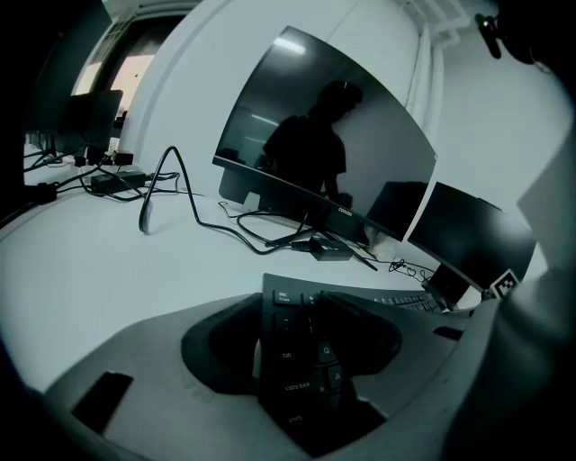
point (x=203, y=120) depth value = 0.29 m
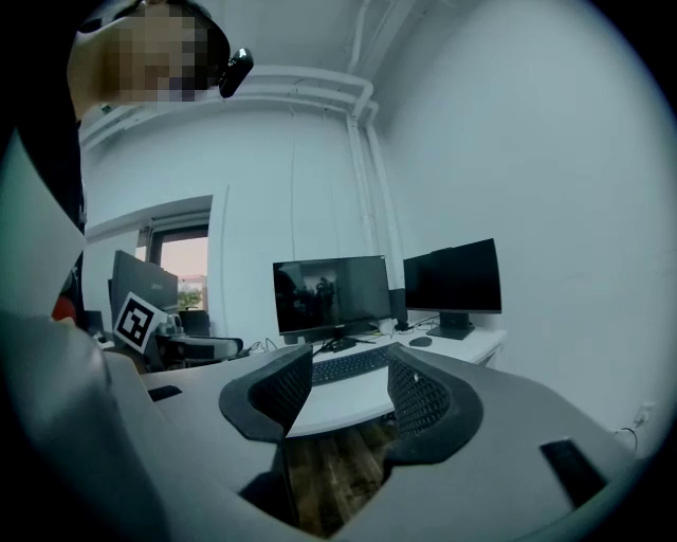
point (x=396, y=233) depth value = 1.19 m
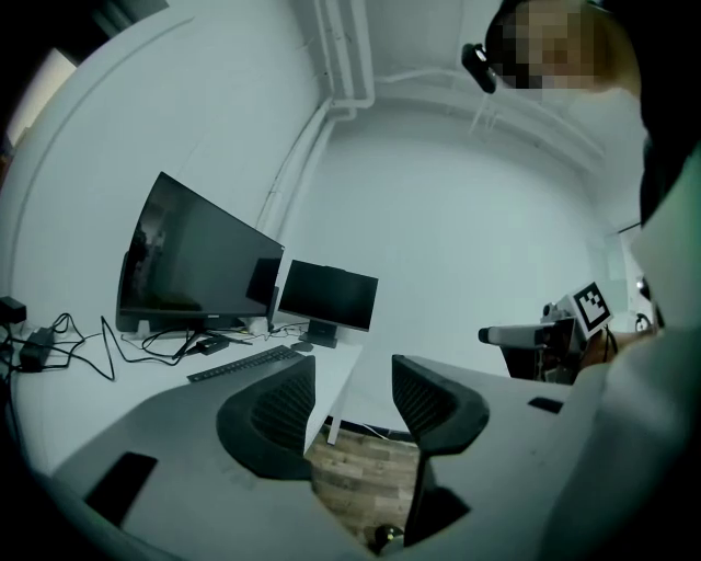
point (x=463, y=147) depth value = 1.31 m
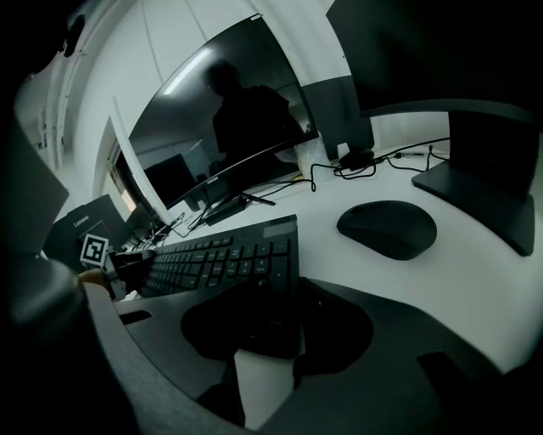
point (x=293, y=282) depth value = 0.10 m
